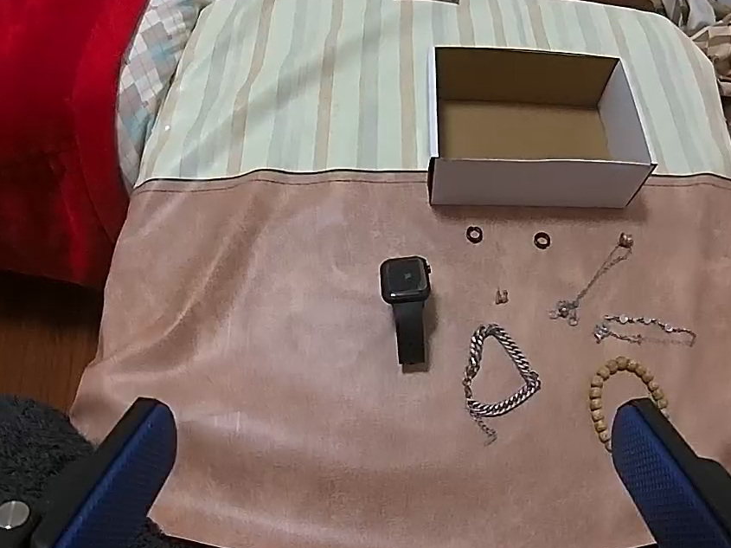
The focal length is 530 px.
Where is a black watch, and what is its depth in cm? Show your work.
Location: (403, 274)
Edge pixels: (404, 257), (404, 365)
Size in pixels = 365 − 257 = 108 px
Physical size ≈ 7.8 cm
Depth = focal length × physical size ÷ size in pixels = 530 × 7.8 ÷ 108 = 38.3 cm
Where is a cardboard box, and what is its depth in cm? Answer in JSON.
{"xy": [523, 125], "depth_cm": 48.4}
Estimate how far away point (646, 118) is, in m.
0.492
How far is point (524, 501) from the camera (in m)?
0.345
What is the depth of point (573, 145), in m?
0.473
